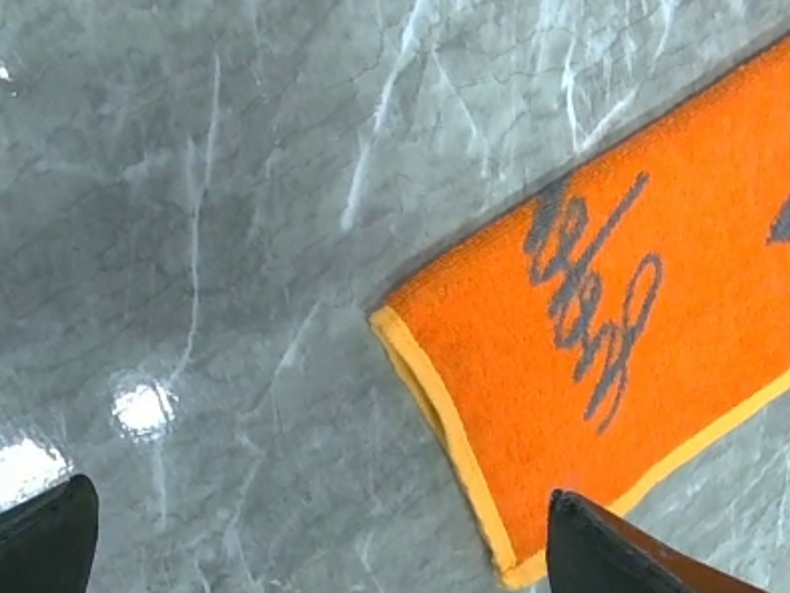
Centering the tool tip on the lettered orange towel near 658,295 calls for a sideways translation of 11.2 cm to the right.
Along the tool axis, the lettered orange towel near 658,295 sits beyond the tool tip by 12.6 cm.
